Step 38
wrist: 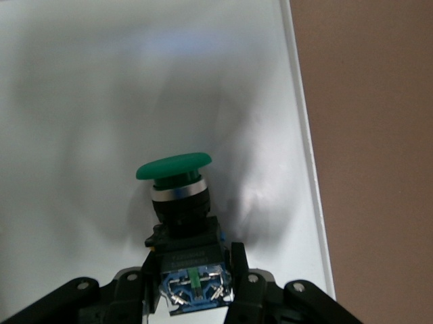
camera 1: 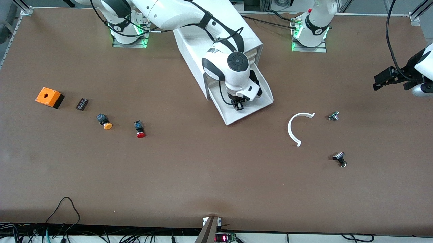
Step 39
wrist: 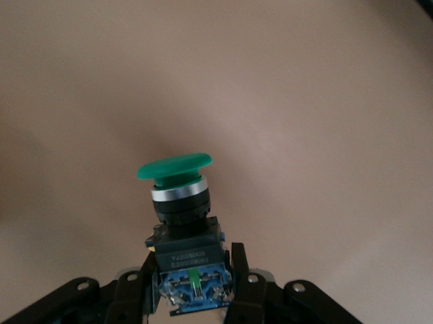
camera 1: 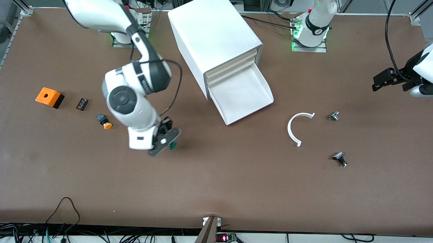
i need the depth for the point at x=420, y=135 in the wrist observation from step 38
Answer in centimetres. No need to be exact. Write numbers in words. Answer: Seventeen centimetres.
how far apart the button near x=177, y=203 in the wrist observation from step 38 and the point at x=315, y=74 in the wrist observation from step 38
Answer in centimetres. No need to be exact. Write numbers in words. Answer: Twelve centimetres.
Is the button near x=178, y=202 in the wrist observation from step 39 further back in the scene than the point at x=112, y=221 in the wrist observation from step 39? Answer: No.
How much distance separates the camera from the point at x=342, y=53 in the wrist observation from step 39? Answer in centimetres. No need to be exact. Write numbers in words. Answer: Thirty-three centimetres.
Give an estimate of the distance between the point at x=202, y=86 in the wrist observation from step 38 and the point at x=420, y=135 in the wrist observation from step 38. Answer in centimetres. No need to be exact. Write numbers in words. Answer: Fifteen centimetres.
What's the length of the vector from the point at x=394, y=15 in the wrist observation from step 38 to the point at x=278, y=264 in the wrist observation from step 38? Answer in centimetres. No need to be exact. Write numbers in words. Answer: Eighteen centimetres.
